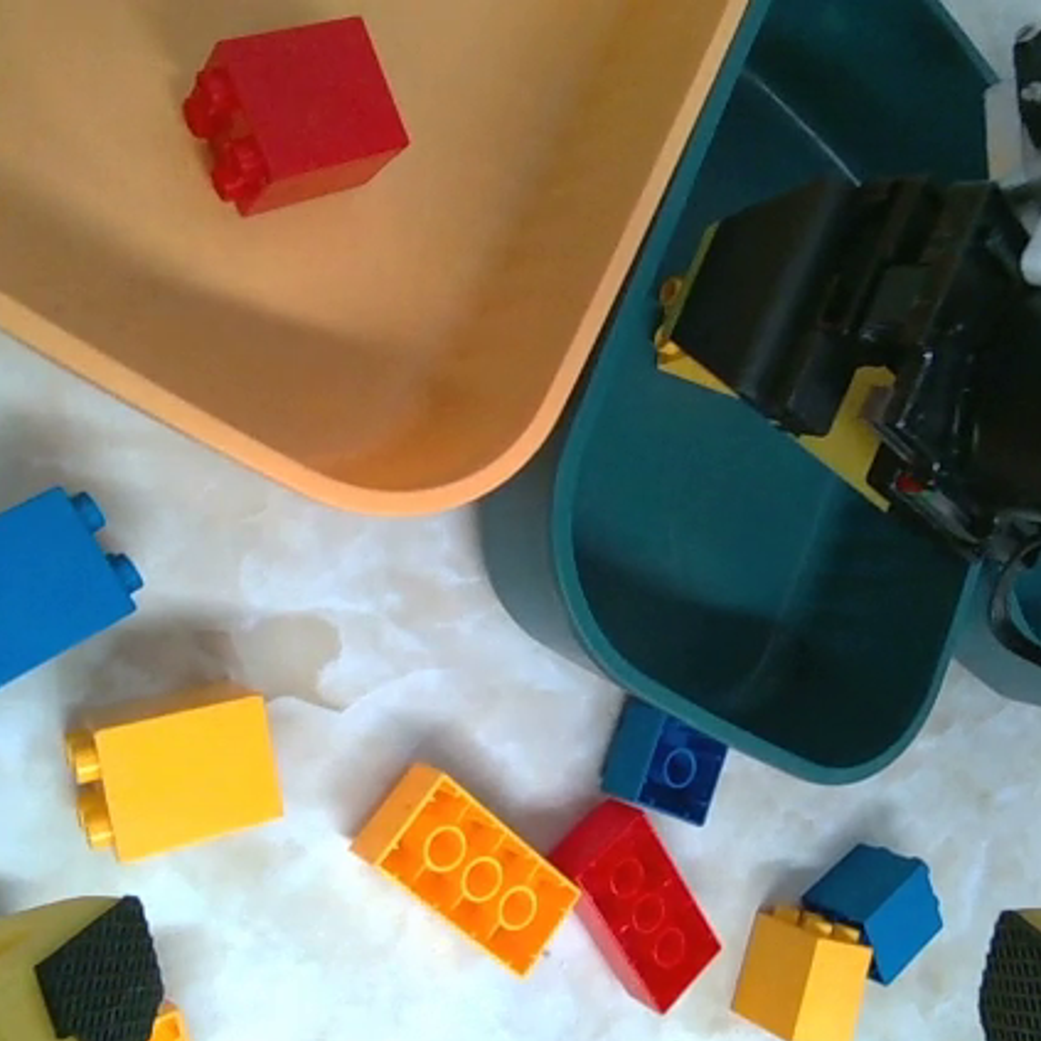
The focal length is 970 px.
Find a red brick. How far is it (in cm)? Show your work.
Pixel: (296, 109)
Edge pixels: (197, 139), (390, 87)
Apparent size = √((390 - 197)² + (139 - 87)²) = 200 px
Actual size ≈ 5.0 cm
Depth = focal length × actual size / apparent size = 970 × 5.0 / 200 = 24.2 cm
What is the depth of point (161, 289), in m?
0.243
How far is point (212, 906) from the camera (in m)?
0.260
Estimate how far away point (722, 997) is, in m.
0.362
